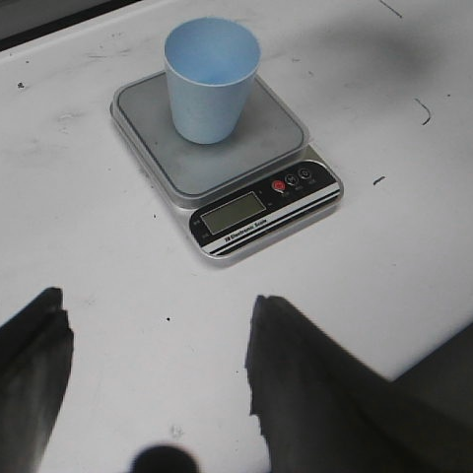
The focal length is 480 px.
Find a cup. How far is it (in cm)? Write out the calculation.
Pixel: (212, 53)
Opposite edges: (167, 80), (252, 80)
Span in the image = 252 - 167 = 85 px
Physical span ≈ 6.5 cm
Distance = focal length * physical span / span in the image = 480 * 6.5 / 85 = 36.7 cm
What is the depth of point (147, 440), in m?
0.337
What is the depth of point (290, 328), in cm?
9.9
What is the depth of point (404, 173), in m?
0.461
